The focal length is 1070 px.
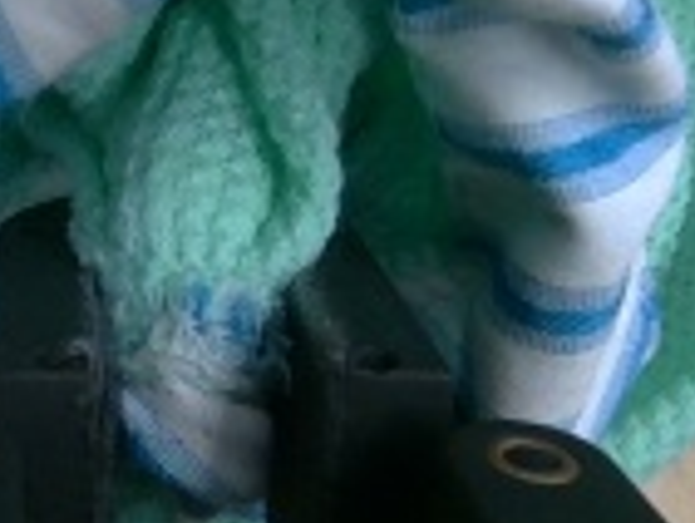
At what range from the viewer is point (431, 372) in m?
0.078

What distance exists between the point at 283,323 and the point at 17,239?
0.023 m

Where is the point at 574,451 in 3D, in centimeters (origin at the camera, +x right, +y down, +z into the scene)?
(1.4, 1.3, 7.8)

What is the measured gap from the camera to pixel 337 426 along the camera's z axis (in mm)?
77

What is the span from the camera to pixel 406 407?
0.256 ft

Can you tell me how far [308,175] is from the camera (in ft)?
0.287

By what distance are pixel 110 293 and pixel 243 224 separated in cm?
1.2

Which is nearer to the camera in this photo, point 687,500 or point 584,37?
point 584,37

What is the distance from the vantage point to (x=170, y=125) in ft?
0.279

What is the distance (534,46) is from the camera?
0.253 feet

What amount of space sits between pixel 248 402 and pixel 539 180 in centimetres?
2.9

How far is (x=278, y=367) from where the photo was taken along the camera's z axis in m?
0.089

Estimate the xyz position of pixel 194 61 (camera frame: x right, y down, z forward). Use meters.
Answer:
(-0.012, -0.016, 0.085)

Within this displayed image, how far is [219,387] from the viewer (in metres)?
0.088

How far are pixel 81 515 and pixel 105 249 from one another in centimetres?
2.2

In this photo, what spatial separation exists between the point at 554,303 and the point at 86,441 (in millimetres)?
38

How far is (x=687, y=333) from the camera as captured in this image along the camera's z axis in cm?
10.7

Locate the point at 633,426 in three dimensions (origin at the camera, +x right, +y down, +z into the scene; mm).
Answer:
(24, 15, 106)

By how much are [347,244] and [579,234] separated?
0.020 metres
